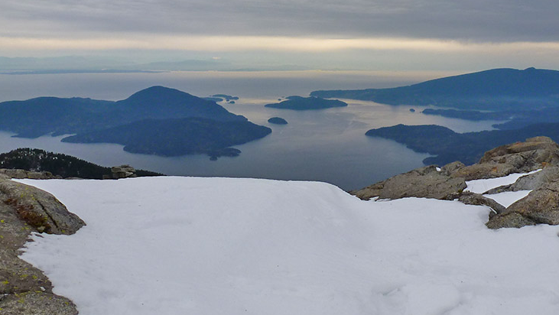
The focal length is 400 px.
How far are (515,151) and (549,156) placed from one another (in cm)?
561

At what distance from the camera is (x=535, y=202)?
15.2 m

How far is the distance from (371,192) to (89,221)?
1906 centimetres

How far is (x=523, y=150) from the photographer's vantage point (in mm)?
34565

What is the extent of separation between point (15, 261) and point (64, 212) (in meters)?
3.53

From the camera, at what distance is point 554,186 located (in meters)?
16.1

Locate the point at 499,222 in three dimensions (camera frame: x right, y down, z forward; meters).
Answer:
(9.24, 2.72, 15.51)

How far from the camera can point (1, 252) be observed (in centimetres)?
1069

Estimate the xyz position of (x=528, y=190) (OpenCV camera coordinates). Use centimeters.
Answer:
(1408, 188, 2063)

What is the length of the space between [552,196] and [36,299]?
1749 cm

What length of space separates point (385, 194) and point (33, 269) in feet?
66.9

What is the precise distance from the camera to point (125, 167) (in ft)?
165

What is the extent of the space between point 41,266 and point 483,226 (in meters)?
15.2

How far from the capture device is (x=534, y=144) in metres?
34.7

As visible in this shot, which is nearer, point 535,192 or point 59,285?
point 59,285

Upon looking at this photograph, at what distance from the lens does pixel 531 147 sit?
114 feet

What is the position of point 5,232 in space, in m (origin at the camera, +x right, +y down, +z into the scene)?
(-6.91, 1.88, 11.74)

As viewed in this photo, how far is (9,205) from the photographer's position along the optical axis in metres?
13.3

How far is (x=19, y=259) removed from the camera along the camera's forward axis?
10646 millimetres
